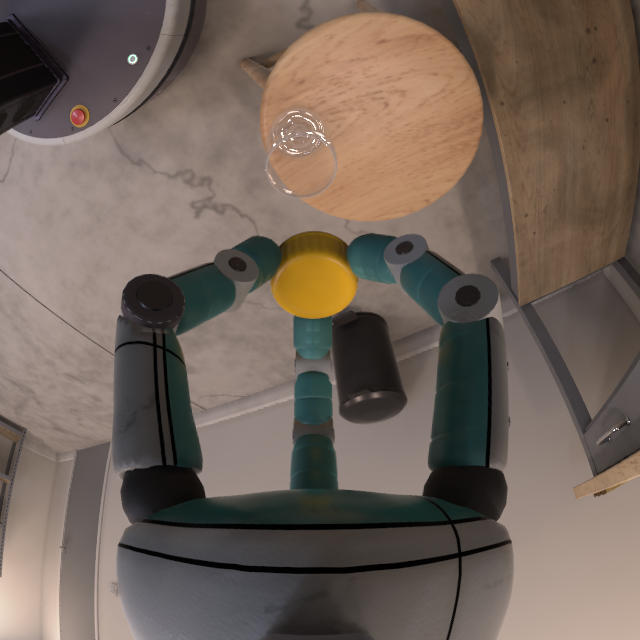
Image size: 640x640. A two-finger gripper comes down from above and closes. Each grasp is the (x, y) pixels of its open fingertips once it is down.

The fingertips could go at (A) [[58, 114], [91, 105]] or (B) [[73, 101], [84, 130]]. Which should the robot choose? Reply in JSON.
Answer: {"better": "B", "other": "slips"}

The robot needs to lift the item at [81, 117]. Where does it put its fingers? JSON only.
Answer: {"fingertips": [[72, 100], [86, 131]]}

